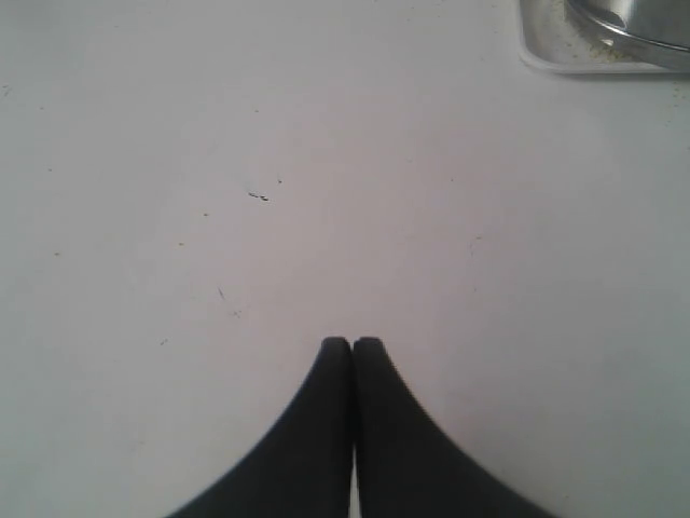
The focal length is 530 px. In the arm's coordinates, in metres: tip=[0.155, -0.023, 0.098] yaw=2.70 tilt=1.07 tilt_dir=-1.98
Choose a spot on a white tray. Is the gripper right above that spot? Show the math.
White tray: at (552, 45)
Spot straight below the gripper: (364, 508)
Gap right in the picture: about 0.143 m
Gap up in the picture: about 0.304 m
Picture right, in the arm's axes = (cos(yaw), sin(yaw)) = (cos(2.70), sin(2.70)) = (-0.904, 0.427)
Picture up, in the arm's axes = (-sin(yaw), cos(yaw)) = (-0.427, -0.904)
Move = gap right * picture right + gap up * picture up = 0.143 * (-0.904, 0.427) + 0.304 * (-0.427, -0.904) = (-0.259, -0.214) m
Goal = tip + move = (0.155, -0.023) + (-0.259, -0.214) = (-0.104, -0.237) m
Distance to move = sqrt((-0.259)^2 + (-0.214)^2) = 0.336 m
Lined up (within 0.02 m)? 0.336 >= 0.02, so no
